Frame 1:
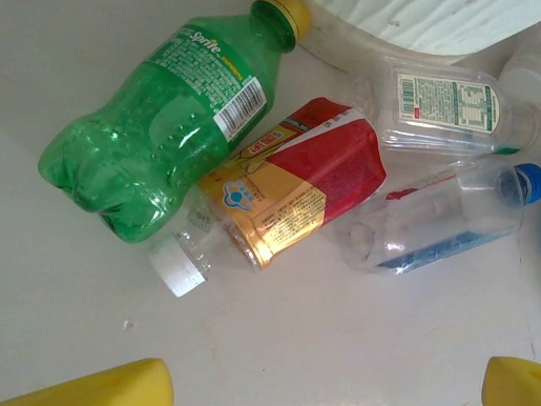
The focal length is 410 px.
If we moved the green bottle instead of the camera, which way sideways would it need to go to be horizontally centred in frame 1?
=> Right
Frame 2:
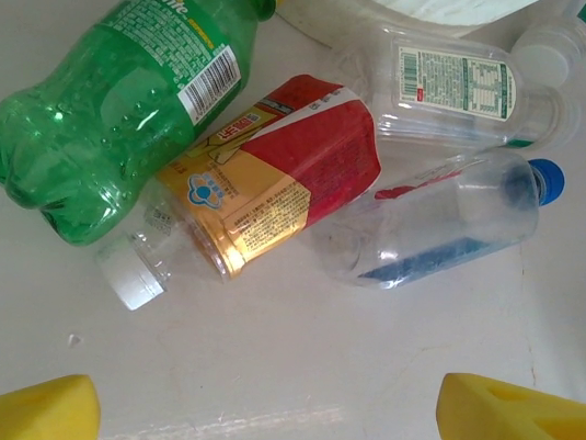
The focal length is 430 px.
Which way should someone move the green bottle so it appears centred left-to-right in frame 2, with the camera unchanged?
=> Right
